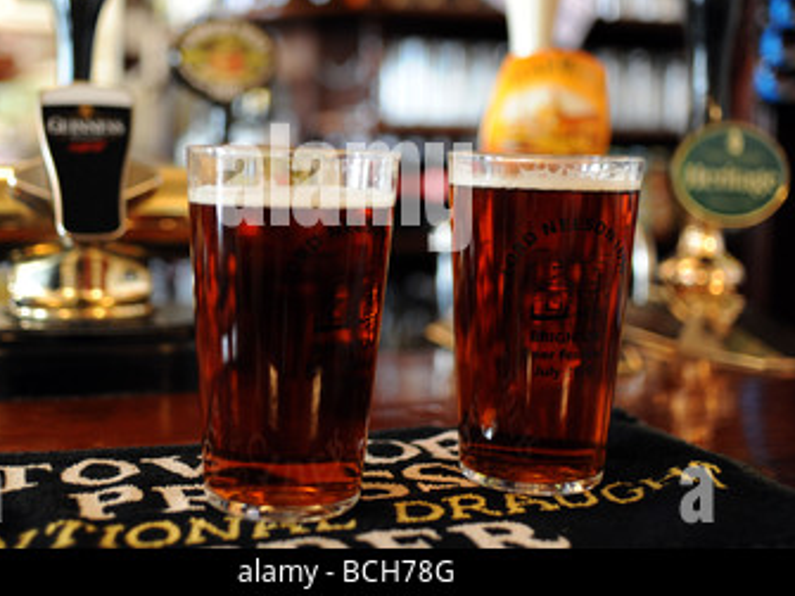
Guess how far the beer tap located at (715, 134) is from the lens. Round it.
~104 cm.
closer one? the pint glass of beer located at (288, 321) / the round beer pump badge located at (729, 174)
The pint glass of beer.
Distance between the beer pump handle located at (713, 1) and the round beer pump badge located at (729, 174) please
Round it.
~12 cm.
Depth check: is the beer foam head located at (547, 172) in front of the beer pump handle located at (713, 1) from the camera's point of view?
Yes.
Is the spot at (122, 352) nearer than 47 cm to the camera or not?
No.
